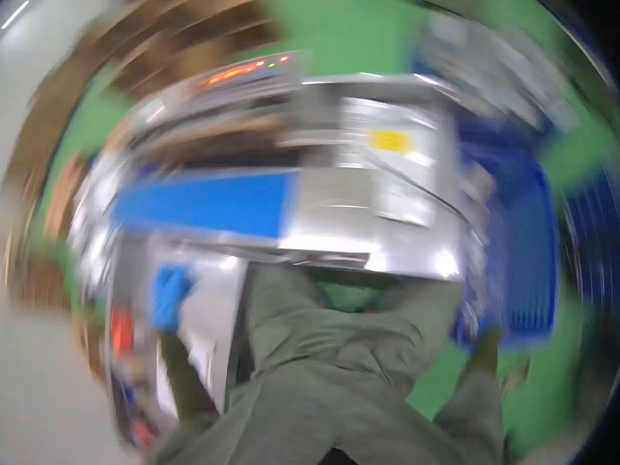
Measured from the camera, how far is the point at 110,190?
65.2 cm

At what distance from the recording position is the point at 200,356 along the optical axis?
1.765 ft

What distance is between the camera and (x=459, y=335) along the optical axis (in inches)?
19.46

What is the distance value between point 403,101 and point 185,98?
0.542 meters

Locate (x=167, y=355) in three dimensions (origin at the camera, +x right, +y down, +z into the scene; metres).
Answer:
(-0.250, 0.224, 0.331)

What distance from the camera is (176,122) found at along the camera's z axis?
0.434 meters

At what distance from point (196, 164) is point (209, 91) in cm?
33.4

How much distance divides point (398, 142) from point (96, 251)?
1.096 metres

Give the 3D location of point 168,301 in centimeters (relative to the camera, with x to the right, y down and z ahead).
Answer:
(-24.2, 12.1, 34.6)

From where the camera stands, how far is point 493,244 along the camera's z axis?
752mm

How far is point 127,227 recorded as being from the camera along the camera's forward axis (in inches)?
25.18

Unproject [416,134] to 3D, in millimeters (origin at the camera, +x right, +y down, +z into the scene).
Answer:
(285, -255, 548)

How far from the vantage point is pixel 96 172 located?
0.703 meters

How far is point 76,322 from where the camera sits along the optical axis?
120.9 cm

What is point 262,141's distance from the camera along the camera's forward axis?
0.442 meters
